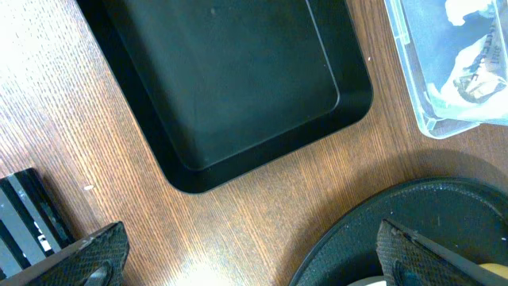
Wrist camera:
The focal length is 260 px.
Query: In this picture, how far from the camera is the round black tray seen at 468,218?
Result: ~307 millimetres
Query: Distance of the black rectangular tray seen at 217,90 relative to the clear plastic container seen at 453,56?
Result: ~228 millimetres
